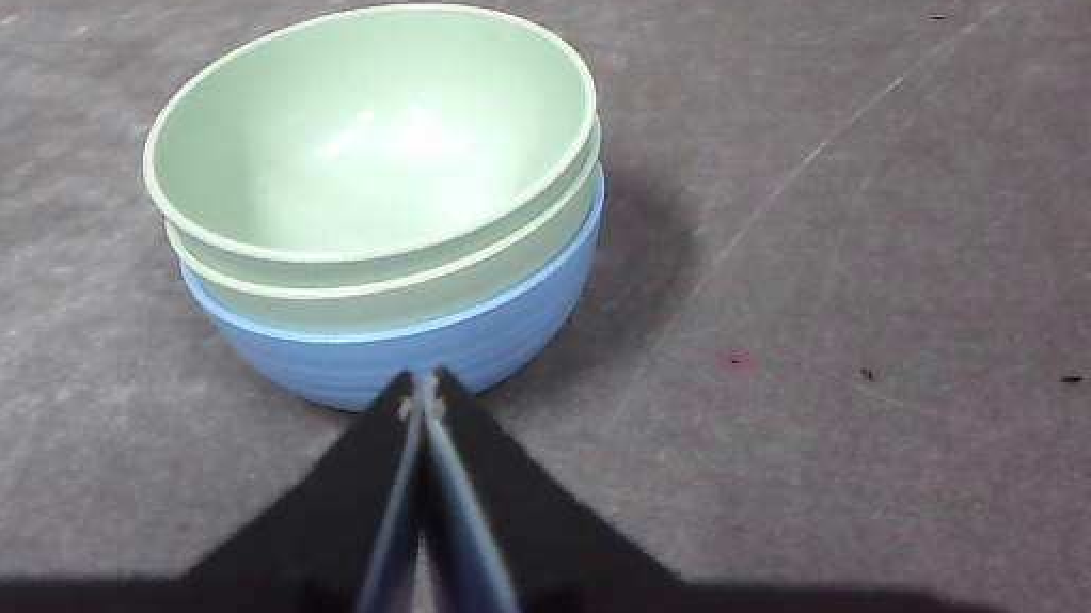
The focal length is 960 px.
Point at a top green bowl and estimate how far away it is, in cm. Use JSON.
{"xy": [361, 146], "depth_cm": 37.2}
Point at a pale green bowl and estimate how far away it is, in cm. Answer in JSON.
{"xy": [466, 280], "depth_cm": 25.1}
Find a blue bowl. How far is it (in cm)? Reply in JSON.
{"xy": [485, 340], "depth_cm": 26.4}
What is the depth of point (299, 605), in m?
0.06
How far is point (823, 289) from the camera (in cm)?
31.7
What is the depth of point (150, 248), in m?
0.41
